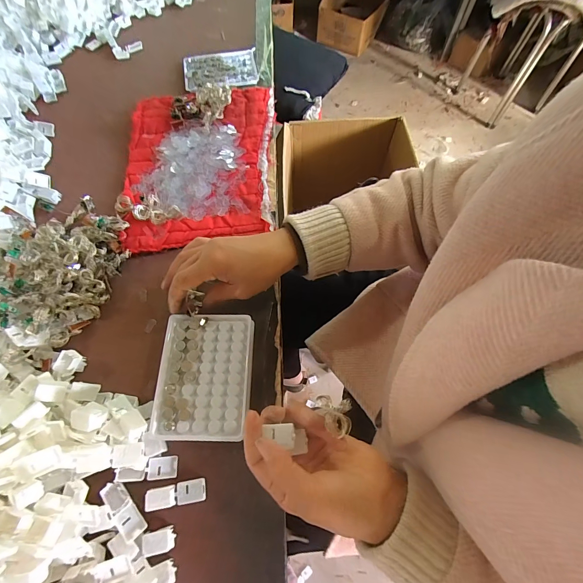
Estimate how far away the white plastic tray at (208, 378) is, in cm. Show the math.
Endpoints: (200, 314), (200, 441)
Actual size ≈ 13.7 cm
Size in pixels = 441 − 314 = 127 px
Focal length ≈ 310 px
Depth = focal length × actual size / size in pixels = 310 × 13.7 / 127 = 33.4 cm
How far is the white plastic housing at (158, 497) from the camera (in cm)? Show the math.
Endpoints: (144, 502), (175, 495)
Actual size ≈ 3.1 cm
Size in pixels = √((175 − 144)² + (502 − 495)²) = 32 px
Depth = focal length × actual size / size in pixels = 310 × 3.1 / 32 = 30.0 cm
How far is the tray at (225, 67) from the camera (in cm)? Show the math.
Endpoints: (183, 75), (257, 66)
Actual size ≈ 13.4 cm
Size in pixels = √((257 − 183)² + (75 − 66)²) = 75 px
Depth = focal length × actual size / size in pixels = 310 × 13.4 / 75 = 55.4 cm
